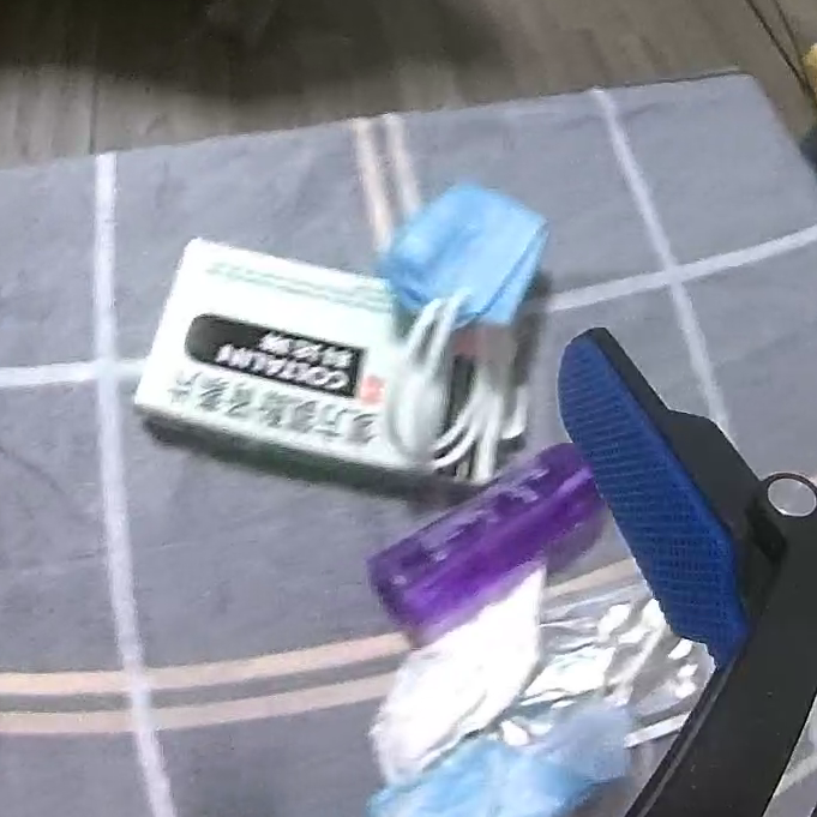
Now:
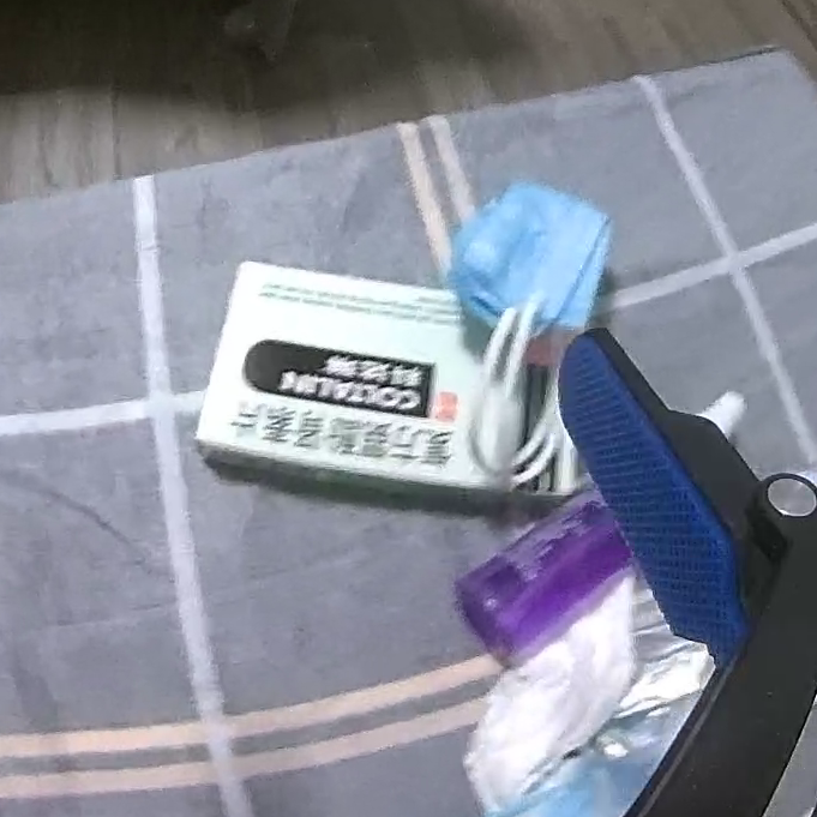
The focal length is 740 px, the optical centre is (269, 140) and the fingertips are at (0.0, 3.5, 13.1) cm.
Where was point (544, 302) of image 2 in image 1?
[469, 297]
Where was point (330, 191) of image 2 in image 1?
[281, 179]
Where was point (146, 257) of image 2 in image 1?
[103, 229]
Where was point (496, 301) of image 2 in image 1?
[424, 293]
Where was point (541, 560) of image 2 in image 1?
[451, 543]
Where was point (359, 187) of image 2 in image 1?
[309, 177]
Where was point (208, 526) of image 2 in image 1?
[140, 485]
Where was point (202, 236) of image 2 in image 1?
[157, 214]
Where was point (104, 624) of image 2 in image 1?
[36, 572]
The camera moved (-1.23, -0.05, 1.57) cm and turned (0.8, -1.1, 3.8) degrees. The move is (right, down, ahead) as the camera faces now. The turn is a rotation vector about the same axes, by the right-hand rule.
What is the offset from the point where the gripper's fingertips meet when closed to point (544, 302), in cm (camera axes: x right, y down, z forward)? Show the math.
In image 1: (469, 297)
Lens distortion: too large to triangulate
Depth ~ 22.5 cm
Right of the camera ~ 9.0 cm
Down from the camera ~ 5.3 cm
From the fingertips = (right, down, depth) - fingertips = (9.0, 5.3, 22.5) - (0.0, 3.5, 13.1) = (9.0, 1.8, 9.4) cm
Between the fingers? no
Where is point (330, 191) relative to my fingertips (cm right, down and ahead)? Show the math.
In image 1: (281, 179)
Lens distortion: small
With the camera's turn undone = (281, 179) rotated by (-0.8, 1.1, -3.8) degrees = (298, 188)
Parallax in x = 298 - 330 = -32 px
Pixels from centre = 298 - 269 = 29 px
Depth = (focal length * move right - pixels from centre * move ahead) / parallax = (740 * (-1.23) - 29 * 1.57) / (-32) = (-910.2 - 45.53) / (-32) = -955.73 / (-32) = 29.9 cm
Right of the camera = (x - centre x) * depth / focal length = (330 - 269) * 29.9 / 740 = 2.5 cm
Down from the camera = (y - centre y) * depth / focal length = (191 - 140) * 29.9 / 740 = 2.1 cm
From the fingertips = (right, down, depth) - fingertips = (2.5, 2.1, 29.9) - (0.0, 3.5, 13.1) = (2.5, -1.4, 16.8) cm
Between the fingers? no
